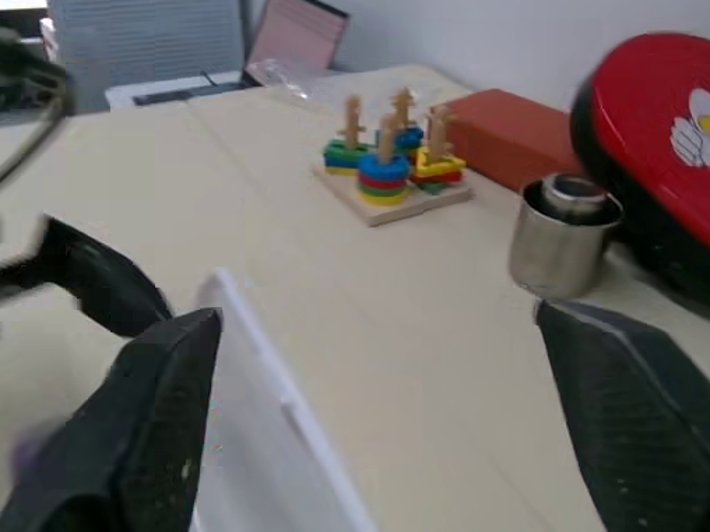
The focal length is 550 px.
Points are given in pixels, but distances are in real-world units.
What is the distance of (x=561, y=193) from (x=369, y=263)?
0.162 metres

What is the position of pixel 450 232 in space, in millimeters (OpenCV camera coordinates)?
(90, -31, 524)

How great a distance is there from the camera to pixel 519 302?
0.444 metres

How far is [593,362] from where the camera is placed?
0.273ft

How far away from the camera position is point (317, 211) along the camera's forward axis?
541 mm

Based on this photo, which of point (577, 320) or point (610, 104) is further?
point (610, 104)

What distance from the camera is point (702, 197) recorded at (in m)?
0.422

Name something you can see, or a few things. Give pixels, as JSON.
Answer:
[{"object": "lid", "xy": [292, 446]}]

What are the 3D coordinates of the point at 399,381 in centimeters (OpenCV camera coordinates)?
(2.9, 7.7, 36.8)

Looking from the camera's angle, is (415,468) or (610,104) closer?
(415,468)

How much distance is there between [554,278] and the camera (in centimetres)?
43.9

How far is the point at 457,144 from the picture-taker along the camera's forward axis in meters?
0.634

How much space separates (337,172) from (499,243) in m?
0.185

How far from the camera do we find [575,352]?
3.55 inches

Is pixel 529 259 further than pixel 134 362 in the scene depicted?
Yes

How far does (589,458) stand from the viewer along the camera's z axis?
8.6 centimetres

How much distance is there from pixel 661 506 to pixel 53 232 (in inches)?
8.37

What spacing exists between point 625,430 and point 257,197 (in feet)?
1.677
